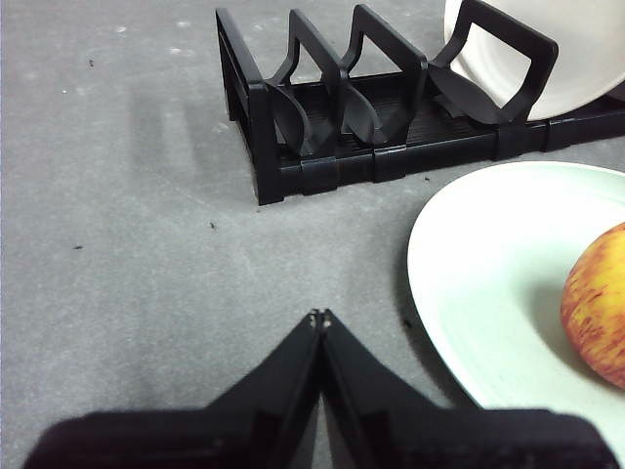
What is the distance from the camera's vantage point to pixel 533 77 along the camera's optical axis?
0.296 metres

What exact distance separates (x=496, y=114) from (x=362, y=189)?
115 millimetres

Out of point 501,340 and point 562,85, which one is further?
point 562,85

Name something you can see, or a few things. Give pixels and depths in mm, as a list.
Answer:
- apple [598, 303]: 173 mm
- green plate [479, 264]: 242 mm

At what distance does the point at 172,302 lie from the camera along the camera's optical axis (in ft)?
0.726

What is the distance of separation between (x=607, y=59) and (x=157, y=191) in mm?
296

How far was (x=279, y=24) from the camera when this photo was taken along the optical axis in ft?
1.619

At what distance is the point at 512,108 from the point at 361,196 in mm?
126

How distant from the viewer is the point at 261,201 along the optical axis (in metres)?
0.274

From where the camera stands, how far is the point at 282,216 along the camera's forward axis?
0.269 m

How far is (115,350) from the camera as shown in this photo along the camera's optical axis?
0.202m

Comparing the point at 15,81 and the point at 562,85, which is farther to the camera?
the point at 15,81

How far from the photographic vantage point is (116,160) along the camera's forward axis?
30.3cm

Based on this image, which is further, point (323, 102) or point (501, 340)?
point (323, 102)

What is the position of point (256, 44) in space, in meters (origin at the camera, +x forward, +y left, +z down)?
(0.453, 0.065, -0.194)

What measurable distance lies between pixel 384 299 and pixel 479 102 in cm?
18.9

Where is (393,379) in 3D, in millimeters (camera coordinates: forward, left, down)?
(89, -15, 29)

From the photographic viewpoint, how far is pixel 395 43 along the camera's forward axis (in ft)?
0.924
